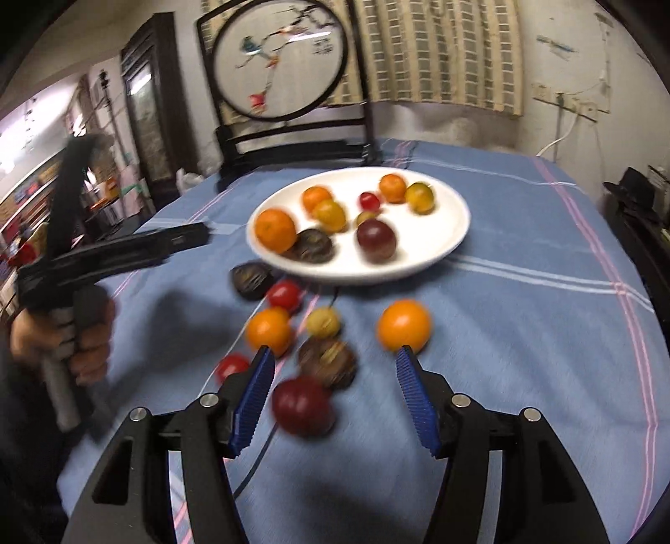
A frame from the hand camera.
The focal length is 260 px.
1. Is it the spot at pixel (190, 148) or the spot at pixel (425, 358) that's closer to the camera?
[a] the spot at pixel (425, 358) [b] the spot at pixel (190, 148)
[a]
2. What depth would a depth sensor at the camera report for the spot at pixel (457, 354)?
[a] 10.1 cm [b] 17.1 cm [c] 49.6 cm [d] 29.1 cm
[b]
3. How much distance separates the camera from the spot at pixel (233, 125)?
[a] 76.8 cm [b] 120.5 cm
[b]
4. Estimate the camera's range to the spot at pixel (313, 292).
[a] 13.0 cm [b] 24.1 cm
[b]
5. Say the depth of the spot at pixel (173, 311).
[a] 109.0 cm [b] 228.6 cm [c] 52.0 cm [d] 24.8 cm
[d]
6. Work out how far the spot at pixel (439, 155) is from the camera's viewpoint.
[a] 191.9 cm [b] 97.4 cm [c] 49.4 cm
[c]
